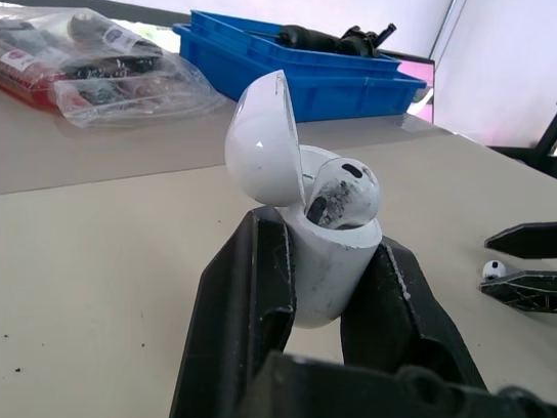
Can you estimate how far the earbud case at [311, 234] is from the lid at [259, 136]? -> 19 millimeters
Is pixel [124, 319] farther from the camera than the earbud case at [311, 234]? Reply YES or NO. -> YES
Which lies at a shorter distance from the camera: the seated earbud at [346, 191] or pixel [554, 235]? -> the seated earbud at [346, 191]
Determine the additional camera distance of pixel [85, 375] over the lid at [259, 136]. -> 92 millimeters
